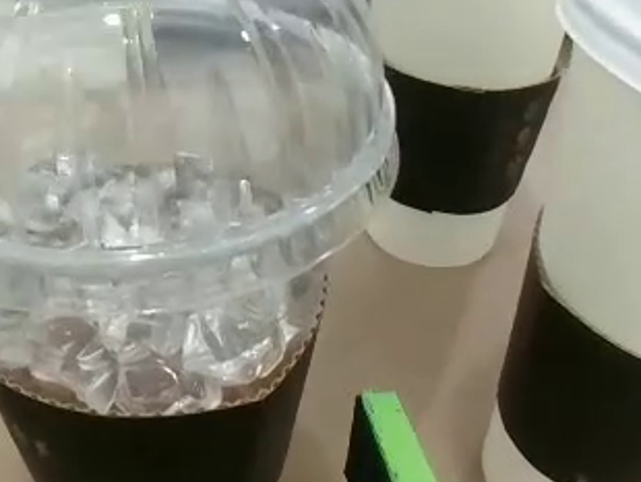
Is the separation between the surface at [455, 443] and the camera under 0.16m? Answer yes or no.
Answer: No
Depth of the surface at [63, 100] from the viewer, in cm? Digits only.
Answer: 8.7
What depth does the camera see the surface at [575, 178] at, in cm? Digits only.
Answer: 16.0
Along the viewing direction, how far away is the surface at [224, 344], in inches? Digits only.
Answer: 4.5
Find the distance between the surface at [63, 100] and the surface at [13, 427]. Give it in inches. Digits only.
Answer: 3.1
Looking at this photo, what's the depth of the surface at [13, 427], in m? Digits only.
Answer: 0.137
